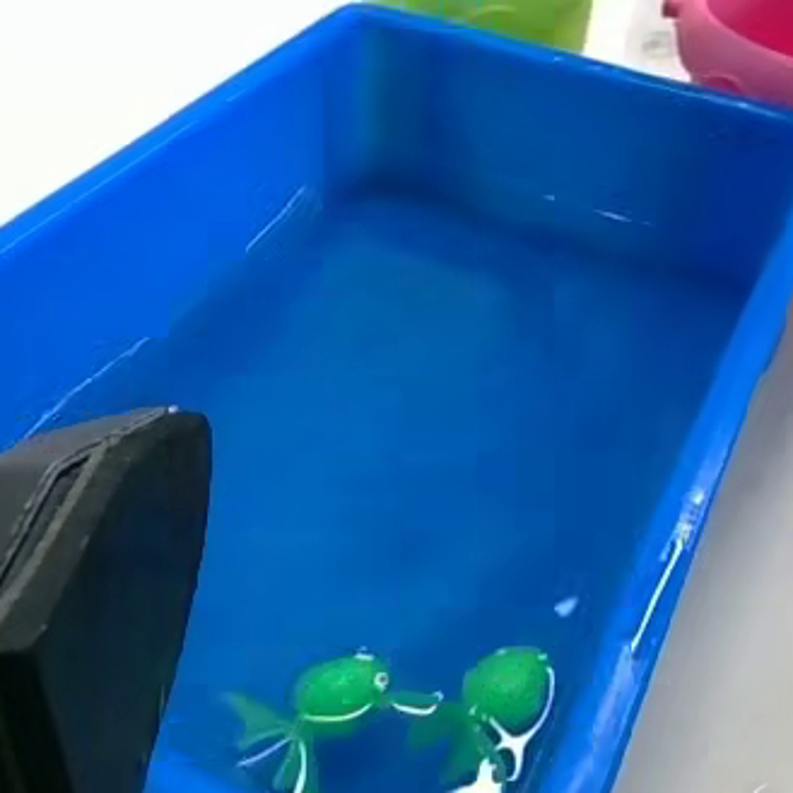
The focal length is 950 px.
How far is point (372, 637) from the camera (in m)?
0.236
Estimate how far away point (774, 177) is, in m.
0.324
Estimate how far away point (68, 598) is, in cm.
6.2
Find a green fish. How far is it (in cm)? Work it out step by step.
Location: (507, 690)
Edges: (441, 775), (548, 664)
Apparent size = sqrt((548 - 441)^2 + (775 - 664)^2) = 154 px
Actual size: about 3.6 cm
Depth = focal length * actual size / apparent size = 950 * 3.6 / 154 = 22.2 cm
